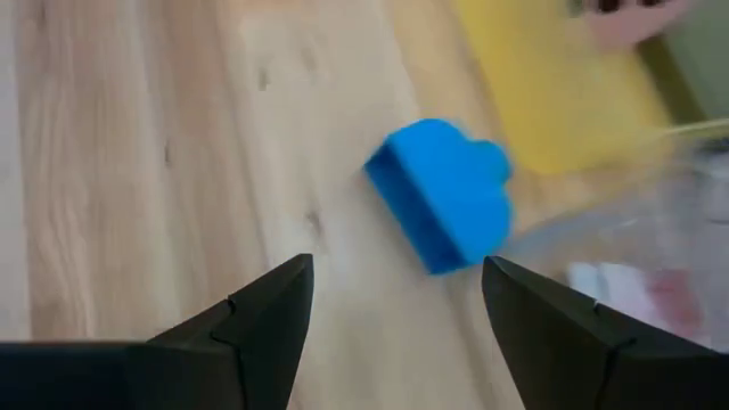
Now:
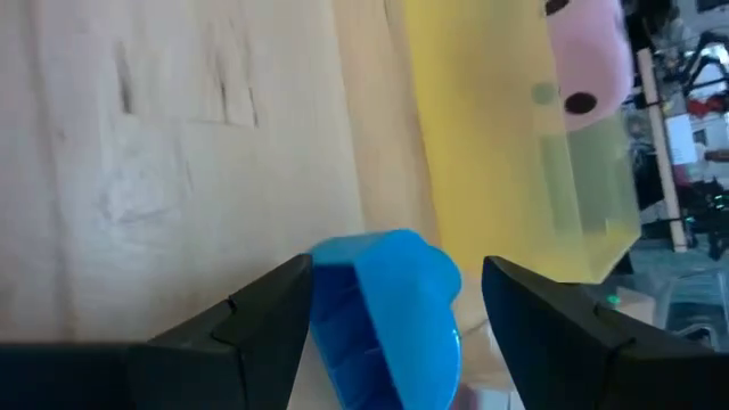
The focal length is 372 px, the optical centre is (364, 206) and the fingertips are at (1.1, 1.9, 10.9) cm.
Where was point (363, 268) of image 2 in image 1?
[406, 150]
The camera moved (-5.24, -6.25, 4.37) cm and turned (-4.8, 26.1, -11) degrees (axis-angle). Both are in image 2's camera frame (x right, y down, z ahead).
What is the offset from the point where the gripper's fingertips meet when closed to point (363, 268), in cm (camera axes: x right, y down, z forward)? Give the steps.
Match in image 1: (406, 150)
Lens distortion: small
With the camera's turn undone = (406, 150) rotated by (4.8, -26.1, 11) degrees = (246, 106)
Disparity in y = 106 − 268 = -162 px
Pixels from centre = 106 − 206 = -100 px
Depth = (focal length × move down − pixels from centre × move ahead) ÷ disparity = (372 × (-6.25) − (-100) × 4.37) ÷ (-162) = (-2325 − (-437)) ÷ (-162) = -1888 ÷ (-162) = 11.7 cm
Right of the camera = (x − centre x) × depth ÷ focal length = (363 − 364) × 11.7 ÷ 372 = 0.0 cm
Down from the camera = (y − centre y) × depth ÷ focal length = (268 − 206) × 11.7 ÷ 372 = 1.9 cm
Offset = (right, down, depth) − fingertips = (0.0, 1.9, 11.7) − (1.1, 1.9, 10.9) = (-1.1, 0.0, 0.8) cm
Between the fingers? maybe
